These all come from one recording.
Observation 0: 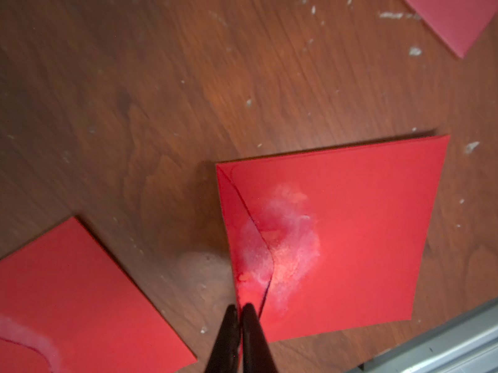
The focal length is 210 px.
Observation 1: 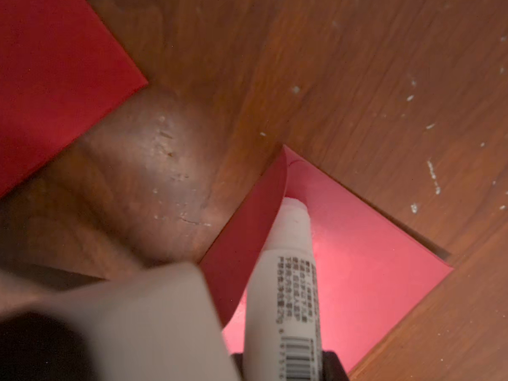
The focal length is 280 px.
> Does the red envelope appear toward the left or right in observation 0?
right
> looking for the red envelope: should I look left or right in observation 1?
right
